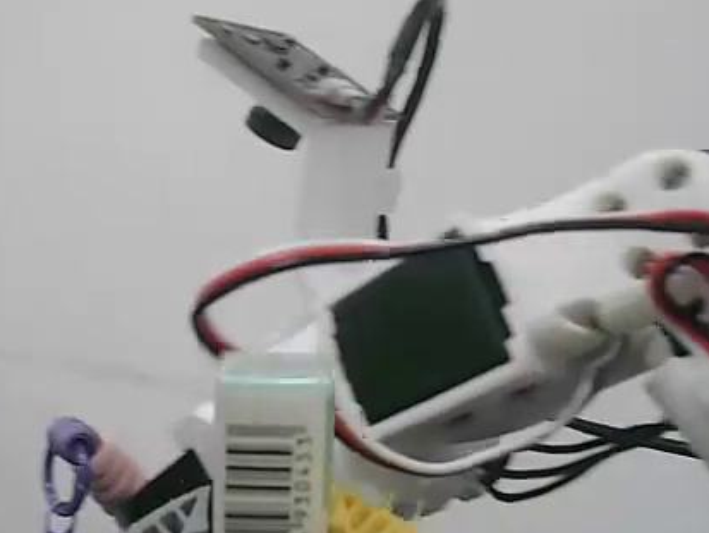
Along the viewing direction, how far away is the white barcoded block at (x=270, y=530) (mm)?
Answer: 115
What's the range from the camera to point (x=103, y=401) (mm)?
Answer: 881
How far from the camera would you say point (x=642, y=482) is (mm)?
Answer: 693
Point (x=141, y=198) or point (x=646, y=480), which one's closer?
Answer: point (x=646, y=480)
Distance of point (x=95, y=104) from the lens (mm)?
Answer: 925
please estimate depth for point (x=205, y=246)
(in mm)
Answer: 839
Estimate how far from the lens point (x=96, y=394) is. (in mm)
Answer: 888
